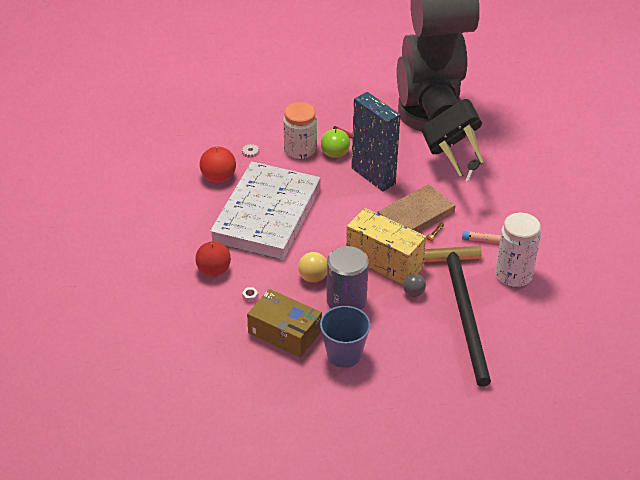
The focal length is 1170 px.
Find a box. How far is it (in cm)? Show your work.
Location: (284, 322)
Endpoints: (253, 308), (316, 337)
Span in pixels = sqrt((316 - 253)^2 + (337 - 308)^2) = 69 px
True span ≈ 12.4 cm
Distance = focal length * true span / span in pixels = 1170 * 12.4 / 69 = 210.3 cm
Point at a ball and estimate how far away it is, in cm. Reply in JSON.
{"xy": [414, 285], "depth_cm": 214.2}
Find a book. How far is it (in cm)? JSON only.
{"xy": [266, 210], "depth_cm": 229.3}
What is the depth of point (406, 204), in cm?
232.3
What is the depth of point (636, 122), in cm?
255.1
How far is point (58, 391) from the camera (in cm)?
200.7
